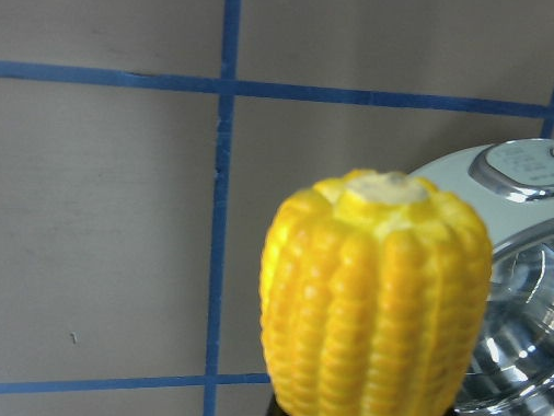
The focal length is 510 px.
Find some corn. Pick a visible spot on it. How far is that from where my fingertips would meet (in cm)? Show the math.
Where the fingertips would meet: pixel (350, 391), depth: about 16.0 cm
Corn: pixel (376, 273), depth: about 9.7 cm
Ahead = object depth - fingertip depth = 9.7 - 16.0 = -6.3 cm
Right of the fingertips: about 0.0 cm
Down from the fingertips: about -4.6 cm
Distance = sqrt(ahead^2 + right^2 + down^2) = sqrt((-6.3)^2 + 0.0^2 + (-4.6)^2) = 7.8 cm
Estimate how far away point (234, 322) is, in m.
0.399
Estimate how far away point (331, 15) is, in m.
0.322
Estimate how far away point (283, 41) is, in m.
0.322
